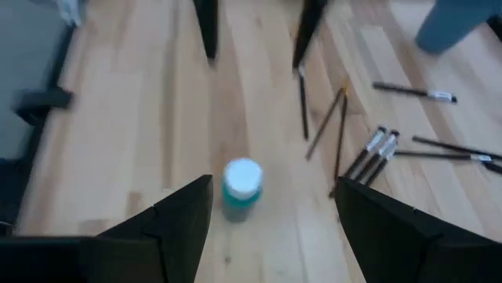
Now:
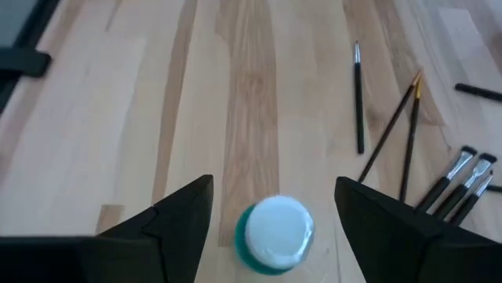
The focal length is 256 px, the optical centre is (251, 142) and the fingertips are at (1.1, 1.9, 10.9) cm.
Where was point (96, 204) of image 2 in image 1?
[122, 192]
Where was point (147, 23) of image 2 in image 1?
[142, 60]
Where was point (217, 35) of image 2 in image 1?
[197, 63]
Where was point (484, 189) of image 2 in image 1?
[392, 154]
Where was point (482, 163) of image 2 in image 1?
[390, 137]
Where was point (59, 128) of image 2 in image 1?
[91, 145]
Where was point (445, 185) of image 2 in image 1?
[365, 155]
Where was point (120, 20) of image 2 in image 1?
[122, 59]
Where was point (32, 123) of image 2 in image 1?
[71, 143]
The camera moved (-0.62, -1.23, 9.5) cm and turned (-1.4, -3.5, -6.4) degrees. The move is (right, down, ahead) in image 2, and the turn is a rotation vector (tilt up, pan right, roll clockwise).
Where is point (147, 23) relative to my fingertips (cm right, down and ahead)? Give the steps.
Match in image 1: (142, 60)
Lens distortion: small
Without the rotation = (142, 60) rotated by (1.4, 3.5, 6.4) degrees = (169, 44)
Shift in x = 169 - 147 = 22 px
Pixels from centre = 169 - 251 = -82 px
Depth = (focal length * move right - pixels from centre * move ahead) / shift = (256 * (-0.62) - (-82) * 9.5) / 22 = (-158.72 - (-779)) / 22 = 620.28 / 22 = 28.2 cm
Right of the camera = (x - centre x) * depth / focal length = (147 - 251) * 28.2 / 256 = -11.5 cm
Down from the camera = (y - centre y) * depth / focal length = (23 - 142) * 28.2 / 256 = -13.1 cm
Offset = (right, down, depth) - fingertips = (-11.5, -13.1, 28.2) - (1.1, 1.9, 10.9) = (-12.6, -15.0, 17.3) cm
Is that point where the fingertips would close? no
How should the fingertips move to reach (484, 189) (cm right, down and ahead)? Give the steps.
Match in image 1: (392, 154)
Lens distortion: small
Without the rotation = (392, 154) rotated by (1.4, 3.5, 6.4) degrees = (411, 165)
Shift in x = 411 - 484 = -73 px
Pixels from centre = 411 - 251 = 160 px
Depth = (focal length * move right - pixels from centre * move ahead) / shift = (256 * (-0.62) - 160 * 9.5) / (-73) = (-158.72 - 1520) / (-73) = -1678.72 / (-73) = 23.0 cm
Right of the camera ≈ 21.2 cm
Down from the camera ≈ 4.2 cm
Offset = (right, down, depth) - fingertips = (21.2, 4.2, 23.0) - (1.1, 1.9, 10.9) = (20.1, 2.3, 12.1) cm
Is that point where the fingertips would close? no
